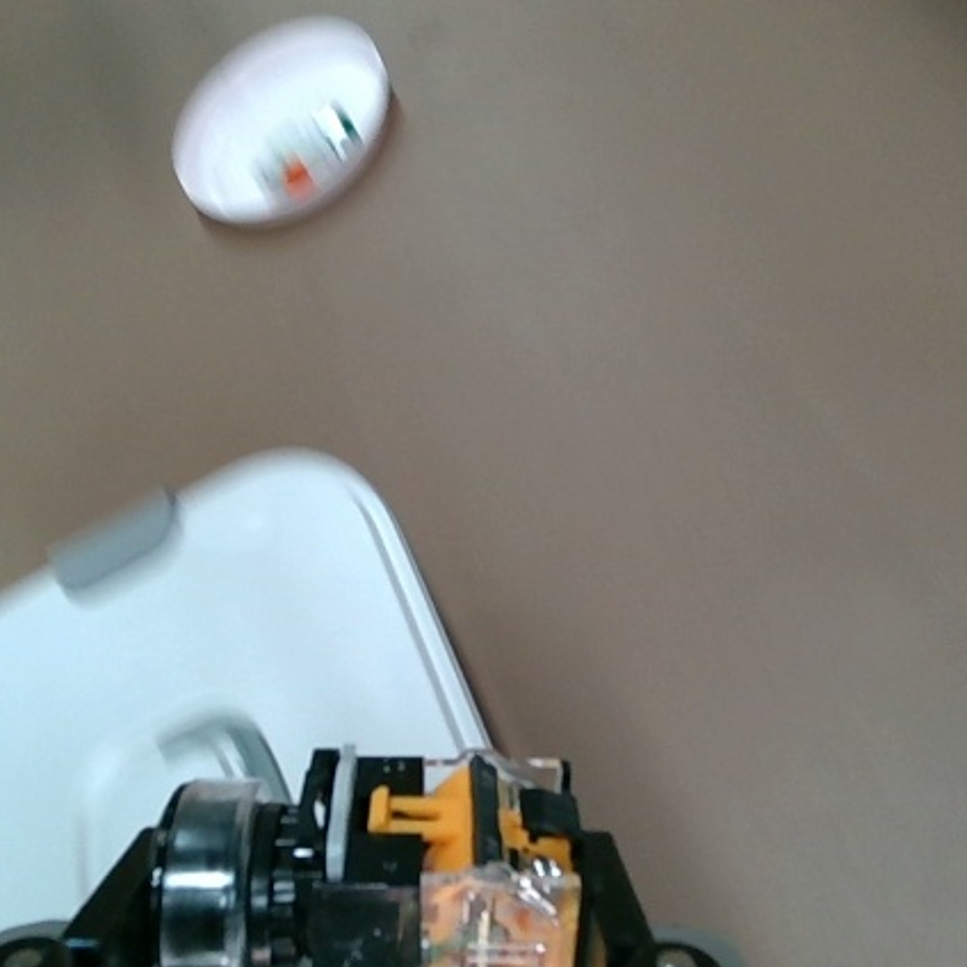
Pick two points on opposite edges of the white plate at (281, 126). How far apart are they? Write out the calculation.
Physical size ~ 18.2 cm
Opposite edges: (186, 189), (379, 60)
Size in pixels = sqrt((379 - 186)**2 + (189 - 60)**2) = 232 px
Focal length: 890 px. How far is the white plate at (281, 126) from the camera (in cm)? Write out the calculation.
Depth = focal length * physical size / size in pixels = 890 * 18.2 / 232 = 69.8 cm
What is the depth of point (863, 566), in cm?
43.7
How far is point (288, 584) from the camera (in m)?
0.522
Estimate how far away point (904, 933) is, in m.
0.376
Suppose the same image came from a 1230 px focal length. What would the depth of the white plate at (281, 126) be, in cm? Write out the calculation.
Depth = focal length * physical size / size in pixels = 1230 * 18.2 / 232 = 96.5 cm
